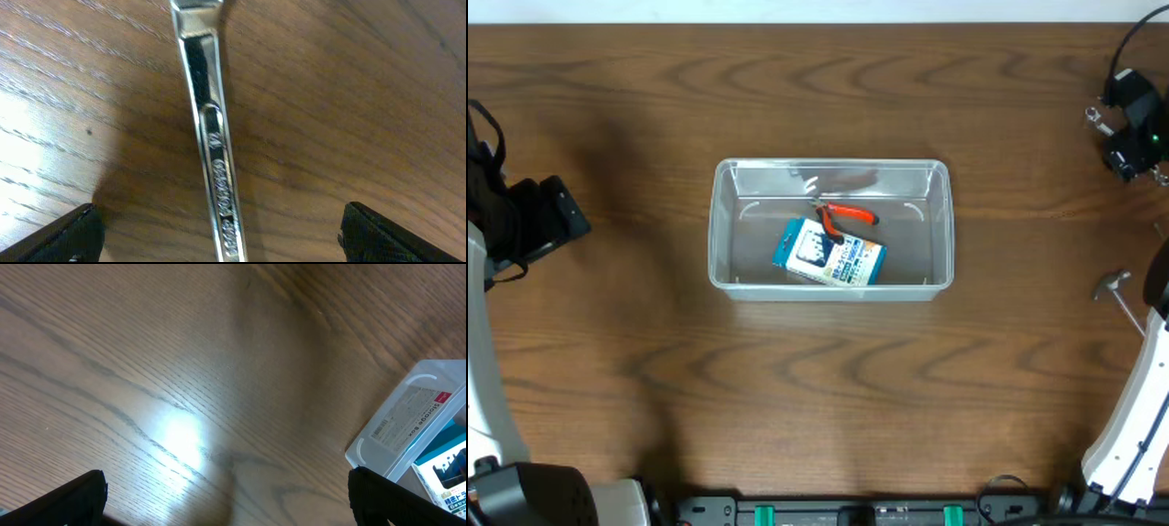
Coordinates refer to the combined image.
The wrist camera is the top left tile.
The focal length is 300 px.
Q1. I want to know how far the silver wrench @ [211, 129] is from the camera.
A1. Estimated at 94 millimeters.

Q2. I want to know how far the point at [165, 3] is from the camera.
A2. Estimated at 87 millimeters.

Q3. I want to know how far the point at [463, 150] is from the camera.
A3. Estimated at 129 millimeters.

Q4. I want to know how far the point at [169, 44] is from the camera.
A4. Estimated at 90 millimeters.

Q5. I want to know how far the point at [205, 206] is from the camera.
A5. Estimated at 107 millimeters.

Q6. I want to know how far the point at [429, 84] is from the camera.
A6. Estimated at 117 millimeters.

